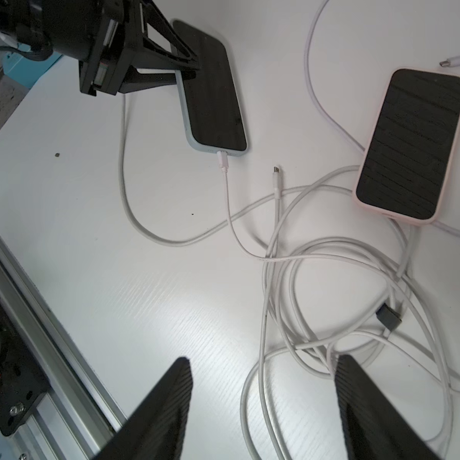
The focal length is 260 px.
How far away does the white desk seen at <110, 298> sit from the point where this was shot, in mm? 318 mm
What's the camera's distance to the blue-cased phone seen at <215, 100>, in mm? 304 mm
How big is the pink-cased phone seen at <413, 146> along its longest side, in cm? 15.4 cm
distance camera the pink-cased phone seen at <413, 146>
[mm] 257 mm
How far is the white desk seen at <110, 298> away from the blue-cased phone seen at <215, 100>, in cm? 25.7 cm
